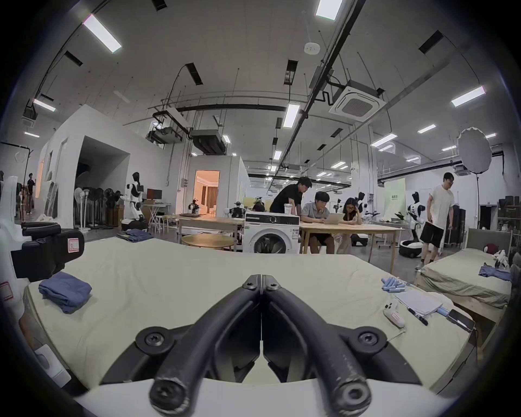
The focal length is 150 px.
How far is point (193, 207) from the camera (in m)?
3.657
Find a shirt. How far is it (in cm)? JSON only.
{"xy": [292, 191], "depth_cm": 238.0}
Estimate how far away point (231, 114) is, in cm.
657.9
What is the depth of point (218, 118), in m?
6.918
